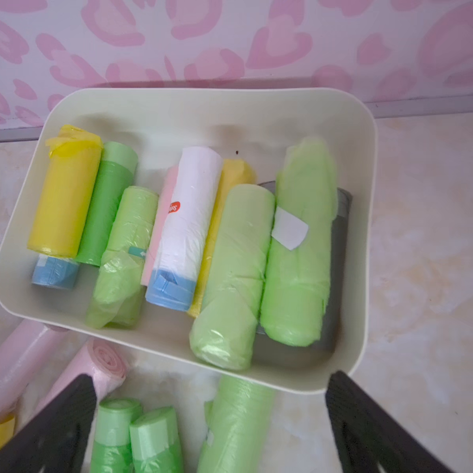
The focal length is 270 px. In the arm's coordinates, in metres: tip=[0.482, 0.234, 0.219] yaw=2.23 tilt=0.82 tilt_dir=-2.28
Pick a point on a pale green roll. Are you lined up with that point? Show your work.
Pale green roll: pixel (223, 332)
Spot straight below the gripper: (240, 361)
Gap right in the image ≈ -0.012 m
Gap up in the image ≈ 0.020 m
Image right, in the arm's axes = (cos(yaw), sin(yaw)) = (cos(2.23), sin(2.23)) = (-0.612, 0.790)
Image up, in the arm's axes = (-sin(yaw), cos(yaw)) = (-0.790, -0.612)
Move = gap right × image right + gap up × image up = -0.012 × (-0.612, 0.790) + 0.020 × (-0.790, -0.612) = (-0.008, -0.022) m
Target = tip + move = (0.482, 0.234) + (-0.008, -0.022) = (0.474, 0.212) m
Distance to move = √((-0.008)² + (-0.022)²) = 0.023 m
Lined up (within 0.02 m)? 0.023 ≥ 0.02, so no
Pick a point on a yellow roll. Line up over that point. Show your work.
Yellow roll: pixel (76, 148)
Spot straight below the gripper: (240, 361)
Gap right in the image ≈ -0.174 m
Gap up in the image ≈ 0.200 m
Image right, in the arm's axes = (cos(yaw), sin(yaw)) = (cos(2.23), sin(2.23)) = (-0.612, 0.790)
Image up, in the arm's axes = (-sin(yaw), cos(yaw)) = (-0.790, -0.612)
Move = gap right × image right + gap up × image up = -0.174 × (-0.612, 0.790) + 0.200 × (-0.790, -0.612) = (-0.052, -0.260) m
Target = tip + move = (0.482, 0.234) + (-0.052, -0.260) = (0.430, -0.026) m
Distance to move = √((-0.052)² + (-0.260)²) = 0.265 m
Lined up before the move (within 0.02 m)? 0.265 ≥ 0.02, so no
